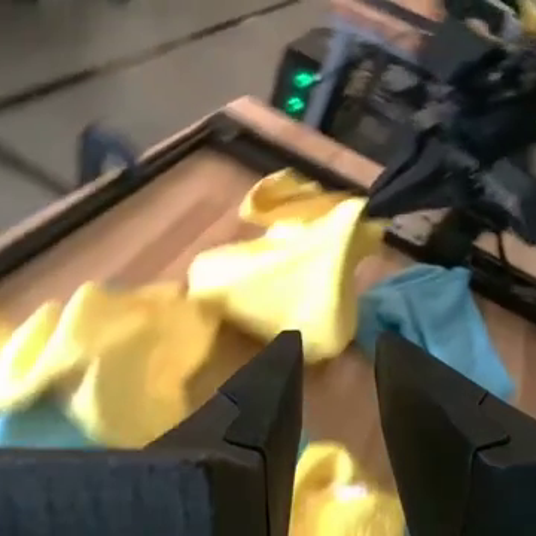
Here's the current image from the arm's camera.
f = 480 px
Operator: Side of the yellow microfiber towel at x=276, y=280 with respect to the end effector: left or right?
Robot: Left.
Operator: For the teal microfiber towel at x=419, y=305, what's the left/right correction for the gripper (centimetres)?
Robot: Right: 11.7 centimetres.
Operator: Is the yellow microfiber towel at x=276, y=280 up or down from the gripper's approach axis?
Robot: Down.
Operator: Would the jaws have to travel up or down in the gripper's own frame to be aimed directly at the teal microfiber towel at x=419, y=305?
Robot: Down.
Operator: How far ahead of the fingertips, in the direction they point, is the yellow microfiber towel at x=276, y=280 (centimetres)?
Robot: 26.5 centimetres.
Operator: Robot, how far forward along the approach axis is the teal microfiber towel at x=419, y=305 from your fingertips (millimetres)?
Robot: 387 millimetres.
